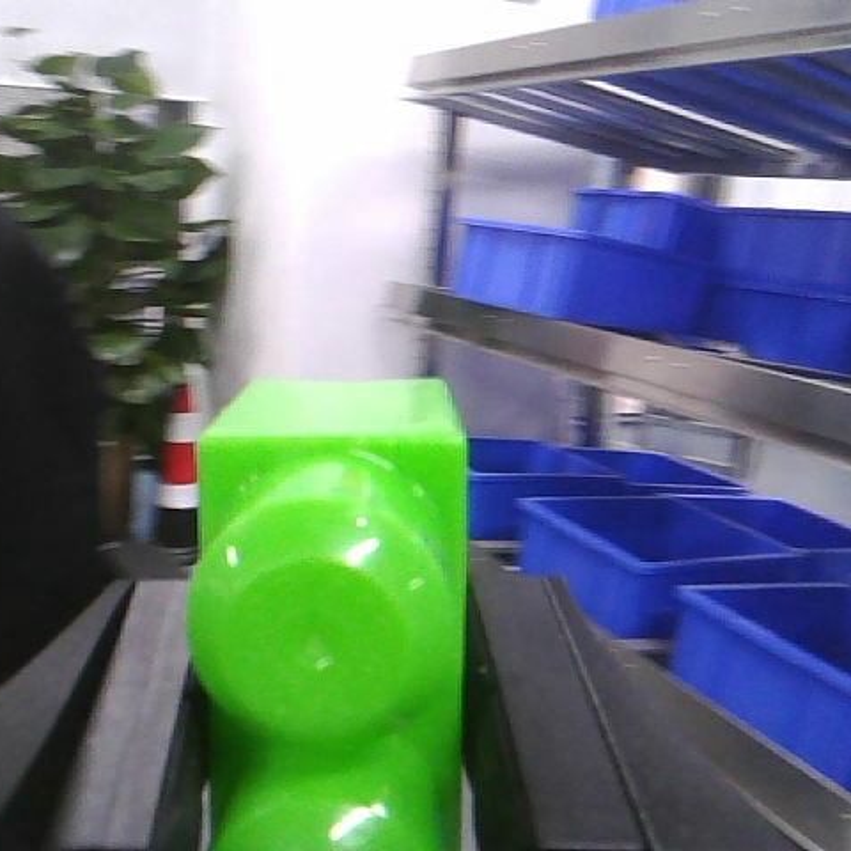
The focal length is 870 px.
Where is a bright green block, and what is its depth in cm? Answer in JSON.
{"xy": [335, 601], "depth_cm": 8.1}
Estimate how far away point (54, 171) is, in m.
2.405
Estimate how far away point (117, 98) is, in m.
2.487
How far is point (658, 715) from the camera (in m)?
0.079
